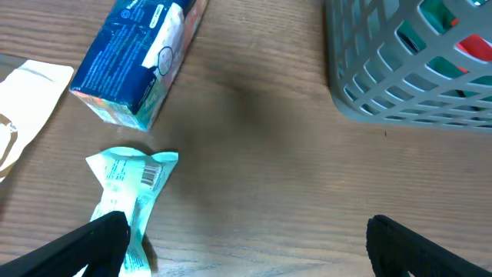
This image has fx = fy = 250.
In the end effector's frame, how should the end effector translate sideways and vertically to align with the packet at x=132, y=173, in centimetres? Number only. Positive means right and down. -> -10.0, 5.0
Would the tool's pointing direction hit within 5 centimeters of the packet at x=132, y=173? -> no
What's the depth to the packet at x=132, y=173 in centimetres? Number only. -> 21.6
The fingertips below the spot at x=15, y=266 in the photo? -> no
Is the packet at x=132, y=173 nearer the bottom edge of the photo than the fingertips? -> no
